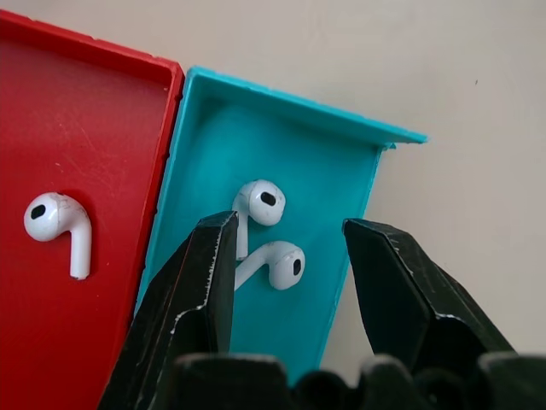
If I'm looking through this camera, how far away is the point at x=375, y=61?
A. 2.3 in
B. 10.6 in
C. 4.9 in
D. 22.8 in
C
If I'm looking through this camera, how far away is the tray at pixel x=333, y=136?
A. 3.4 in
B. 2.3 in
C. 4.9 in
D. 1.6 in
C
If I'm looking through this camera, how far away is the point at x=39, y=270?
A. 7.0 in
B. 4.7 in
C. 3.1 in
B
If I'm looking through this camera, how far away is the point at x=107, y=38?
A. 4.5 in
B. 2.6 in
A
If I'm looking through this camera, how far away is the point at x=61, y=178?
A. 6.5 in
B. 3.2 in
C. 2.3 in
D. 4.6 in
D
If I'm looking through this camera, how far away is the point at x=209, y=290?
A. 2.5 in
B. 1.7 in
A
